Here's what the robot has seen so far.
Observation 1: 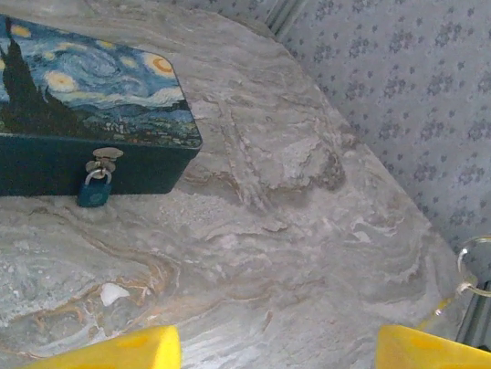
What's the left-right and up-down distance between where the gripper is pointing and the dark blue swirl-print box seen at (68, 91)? Aiming the tool tip at the dark blue swirl-print box seen at (68, 91) without moving forward requires 16.3 centimeters to the left and 3.2 centimeters up.
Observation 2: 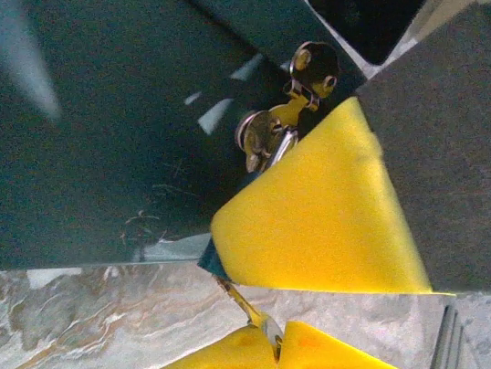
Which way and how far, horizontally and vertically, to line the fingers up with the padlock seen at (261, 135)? In its own frame, the gripper should go toward the padlock seen at (261, 135) by 0.3 centimeters to the left and 5.0 centimeters up.
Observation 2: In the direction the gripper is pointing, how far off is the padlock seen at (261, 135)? Only counting the approach direction, the padlock seen at (261, 135) is forward of the fingertip plane by 1.7 centimeters.
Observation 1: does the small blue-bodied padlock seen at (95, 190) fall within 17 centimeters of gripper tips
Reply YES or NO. NO
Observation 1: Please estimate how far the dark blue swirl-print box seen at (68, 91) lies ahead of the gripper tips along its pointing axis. Moving straight along its axis, the tool tip reaches the level of the dark blue swirl-print box seen at (68, 91) after 22.4 centimeters.
